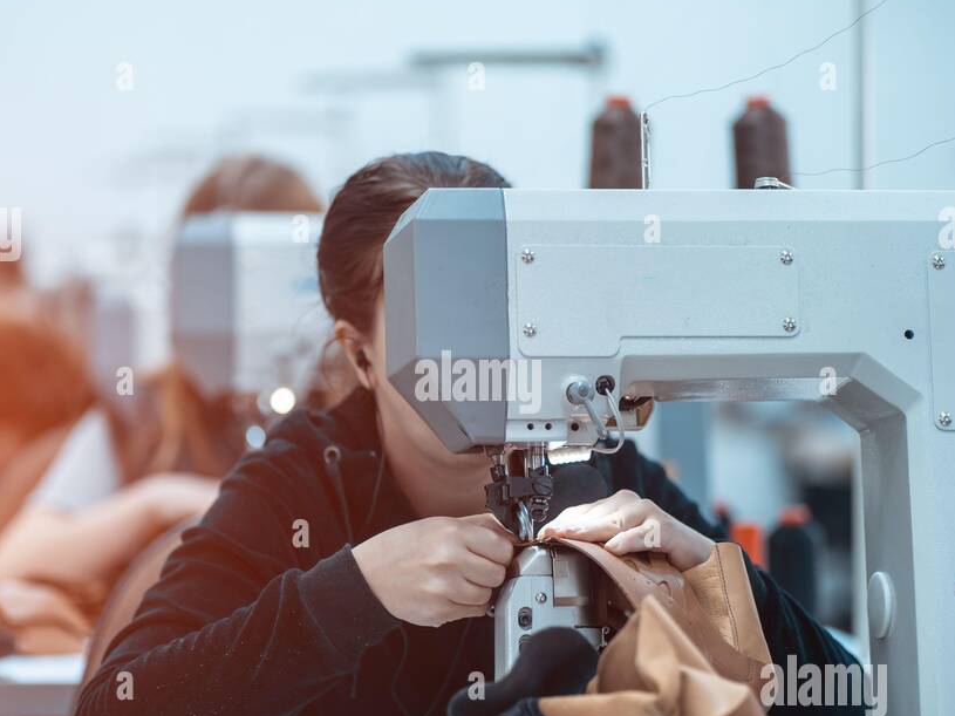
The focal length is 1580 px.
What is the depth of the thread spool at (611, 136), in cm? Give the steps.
Edges: (615, 95), (614, 189)
True span ≈ 15.6 cm
Span in pixels = sqrt((615 - 614)^2 + (189 - 95)^2) = 94 px
Distance = focal length * true span / span in pixels = 1580 * 15.6 / 94 = 262.2 cm
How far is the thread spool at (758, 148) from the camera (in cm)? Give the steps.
Edges: (749, 97), (753, 187)
True span ≈ 12.7 cm
Span in pixels = sqrt((753 - 749)^2 + (187 - 97)^2) = 90 px
Distance = focal length * true span / span in pixels = 1580 * 12.7 / 90 = 223.0 cm
